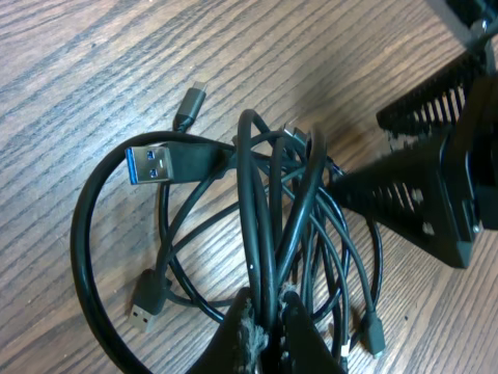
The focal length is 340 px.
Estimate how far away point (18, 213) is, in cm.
16.0
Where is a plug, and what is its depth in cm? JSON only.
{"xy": [150, 294], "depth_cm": 17.4}
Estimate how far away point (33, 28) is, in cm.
17.3
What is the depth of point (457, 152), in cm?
12.8
